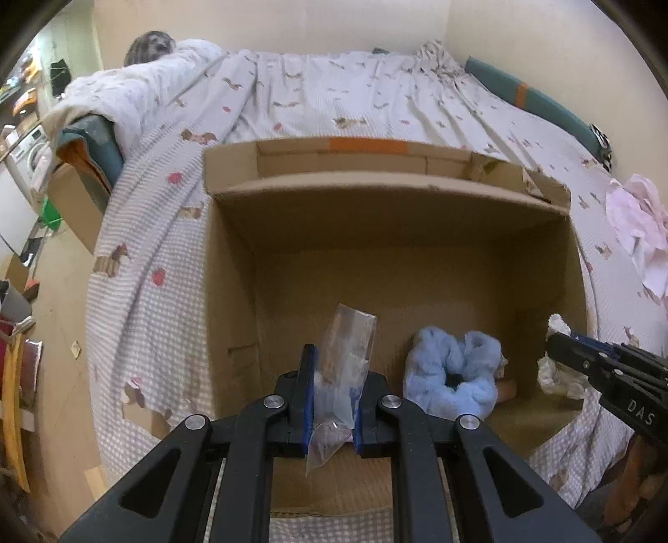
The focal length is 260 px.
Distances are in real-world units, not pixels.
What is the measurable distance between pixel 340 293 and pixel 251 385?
0.108 m

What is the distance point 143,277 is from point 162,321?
73 millimetres

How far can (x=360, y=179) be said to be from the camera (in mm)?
135

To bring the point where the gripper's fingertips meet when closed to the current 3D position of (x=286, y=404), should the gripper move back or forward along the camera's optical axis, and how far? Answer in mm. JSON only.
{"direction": "back", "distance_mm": 53}

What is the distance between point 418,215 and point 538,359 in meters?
0.200

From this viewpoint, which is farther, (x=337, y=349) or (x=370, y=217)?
(x=370, y=217)

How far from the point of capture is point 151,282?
0.840 feet

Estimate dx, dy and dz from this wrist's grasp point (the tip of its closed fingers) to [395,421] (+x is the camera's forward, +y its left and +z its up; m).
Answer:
(-0.059, -0.021, -0.009)

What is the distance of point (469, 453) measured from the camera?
52mm

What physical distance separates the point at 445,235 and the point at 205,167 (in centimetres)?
19.4

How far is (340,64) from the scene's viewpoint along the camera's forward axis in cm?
75.5

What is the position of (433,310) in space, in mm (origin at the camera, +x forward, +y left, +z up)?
(228, -96, -24)

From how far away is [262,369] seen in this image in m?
0.206

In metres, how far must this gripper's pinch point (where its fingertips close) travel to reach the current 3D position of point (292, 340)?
0.090

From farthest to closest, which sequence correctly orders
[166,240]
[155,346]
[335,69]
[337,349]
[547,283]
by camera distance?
[335,69] → [166,240] → [155,346] → [547,283] → [337,349]

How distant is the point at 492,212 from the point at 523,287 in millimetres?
121

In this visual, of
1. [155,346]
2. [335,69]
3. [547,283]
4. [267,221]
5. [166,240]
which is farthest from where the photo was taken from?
[335,69]

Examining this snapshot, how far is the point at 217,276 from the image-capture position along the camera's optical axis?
124 mm

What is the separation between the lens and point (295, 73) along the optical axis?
66.6 cm

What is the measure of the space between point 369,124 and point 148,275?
0.497m

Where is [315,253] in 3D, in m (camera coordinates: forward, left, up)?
(0.228, 0.014, 0.027)

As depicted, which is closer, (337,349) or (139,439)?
(337,349)

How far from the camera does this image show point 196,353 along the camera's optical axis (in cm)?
22.5

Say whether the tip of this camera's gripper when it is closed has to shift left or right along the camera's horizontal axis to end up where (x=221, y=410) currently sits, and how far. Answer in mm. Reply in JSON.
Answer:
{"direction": "left", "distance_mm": 54}

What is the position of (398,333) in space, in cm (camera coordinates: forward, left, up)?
(22.1, -6.1, -4.4)

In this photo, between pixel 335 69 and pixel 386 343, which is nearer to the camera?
pixel 386 343

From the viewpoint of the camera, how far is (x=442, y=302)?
230 millimetres
